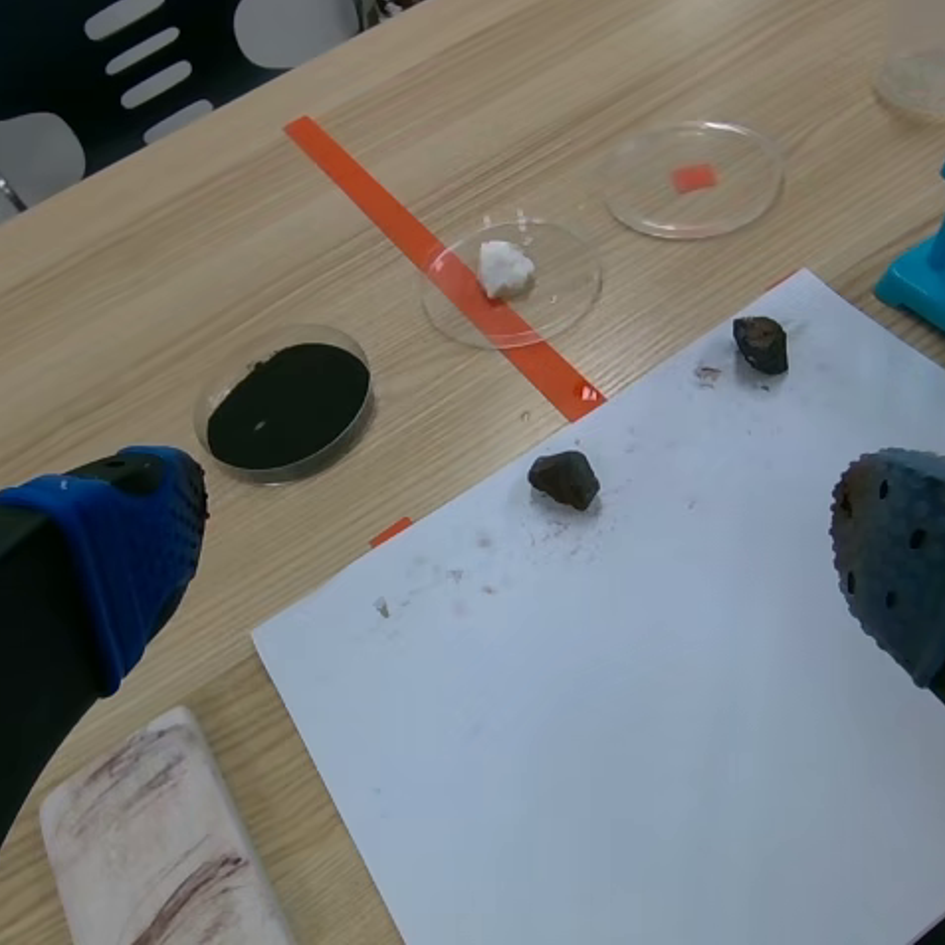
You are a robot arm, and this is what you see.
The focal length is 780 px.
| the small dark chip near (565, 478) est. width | 2.8 centimetres |
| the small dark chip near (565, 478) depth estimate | 31.1 centimetres |
